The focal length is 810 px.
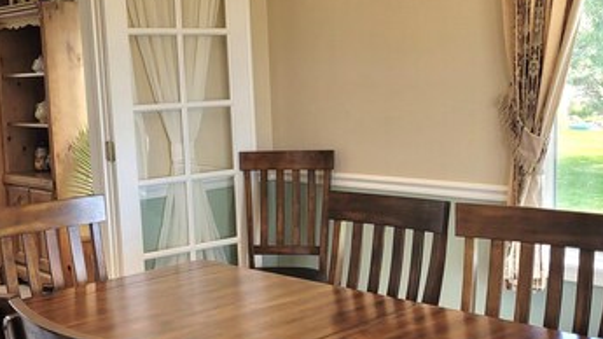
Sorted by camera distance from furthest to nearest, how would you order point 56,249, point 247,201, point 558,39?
point 247,201 > point 558,39 > point 56,249

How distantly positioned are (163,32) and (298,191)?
95 cm

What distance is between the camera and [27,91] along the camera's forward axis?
5441mm

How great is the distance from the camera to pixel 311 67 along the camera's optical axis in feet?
13.1

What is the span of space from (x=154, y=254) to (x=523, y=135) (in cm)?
175

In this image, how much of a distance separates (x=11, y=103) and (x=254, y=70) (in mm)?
2081

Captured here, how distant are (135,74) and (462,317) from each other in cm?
219

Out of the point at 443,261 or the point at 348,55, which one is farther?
the point at 348,55

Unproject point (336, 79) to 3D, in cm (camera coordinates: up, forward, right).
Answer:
(43, 388, 16)

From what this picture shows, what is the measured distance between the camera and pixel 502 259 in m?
2.11

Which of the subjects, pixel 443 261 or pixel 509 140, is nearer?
pixel 443 261

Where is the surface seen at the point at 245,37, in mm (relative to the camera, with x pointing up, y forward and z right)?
(647, 3993, -277)

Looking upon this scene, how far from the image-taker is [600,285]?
3.00 metres

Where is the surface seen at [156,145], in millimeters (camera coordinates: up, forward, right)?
(111, 3785, -683)

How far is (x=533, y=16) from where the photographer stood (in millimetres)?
3049

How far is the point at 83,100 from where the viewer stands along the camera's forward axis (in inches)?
200

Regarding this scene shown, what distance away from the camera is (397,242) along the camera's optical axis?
236 centimetres

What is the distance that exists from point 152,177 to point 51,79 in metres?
1.56

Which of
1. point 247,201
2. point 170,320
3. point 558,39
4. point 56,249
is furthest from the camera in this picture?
point 247,201

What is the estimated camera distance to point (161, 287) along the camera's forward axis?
2333mm

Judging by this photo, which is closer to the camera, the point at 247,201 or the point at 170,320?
the point at 170,320

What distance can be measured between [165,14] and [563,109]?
1.79 m

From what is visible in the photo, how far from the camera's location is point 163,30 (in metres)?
3.71
